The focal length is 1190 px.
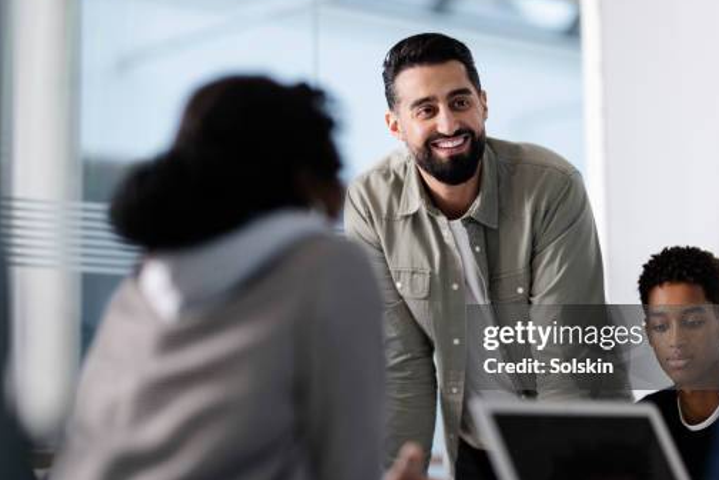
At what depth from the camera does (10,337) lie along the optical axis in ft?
10.3

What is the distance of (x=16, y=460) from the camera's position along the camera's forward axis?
225cm

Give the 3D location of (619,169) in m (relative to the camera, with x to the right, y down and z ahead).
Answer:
(0.86, -0.23, 3.90)

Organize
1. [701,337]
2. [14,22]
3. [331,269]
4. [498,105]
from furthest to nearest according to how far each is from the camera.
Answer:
[498,105]
[14,22]
[701,337]
[331,269]

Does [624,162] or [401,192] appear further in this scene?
[624,162]

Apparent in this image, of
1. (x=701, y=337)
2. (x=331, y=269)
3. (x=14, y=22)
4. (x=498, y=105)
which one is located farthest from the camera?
(x=498, y=105)

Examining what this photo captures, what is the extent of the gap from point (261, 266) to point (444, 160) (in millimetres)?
1469

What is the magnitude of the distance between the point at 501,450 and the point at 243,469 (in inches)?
9.9

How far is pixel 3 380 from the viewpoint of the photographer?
274 cm

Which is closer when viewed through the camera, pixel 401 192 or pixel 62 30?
pixel 401 192

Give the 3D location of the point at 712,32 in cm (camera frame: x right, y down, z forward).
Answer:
(110, -65, 369)

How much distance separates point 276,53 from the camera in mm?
3827

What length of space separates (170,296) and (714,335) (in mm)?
1458

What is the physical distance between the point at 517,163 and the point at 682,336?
1.97ft

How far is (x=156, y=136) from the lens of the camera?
11.5ft

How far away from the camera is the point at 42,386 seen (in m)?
3.24

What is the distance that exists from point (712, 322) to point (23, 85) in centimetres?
201

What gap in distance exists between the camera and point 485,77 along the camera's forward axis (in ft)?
17.1

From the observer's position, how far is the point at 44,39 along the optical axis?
3.37 m

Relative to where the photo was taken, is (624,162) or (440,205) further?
(624,162)

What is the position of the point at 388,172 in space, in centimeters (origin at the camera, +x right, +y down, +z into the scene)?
(7, -15, 272)

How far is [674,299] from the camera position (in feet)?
7.81

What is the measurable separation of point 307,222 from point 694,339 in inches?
52.9
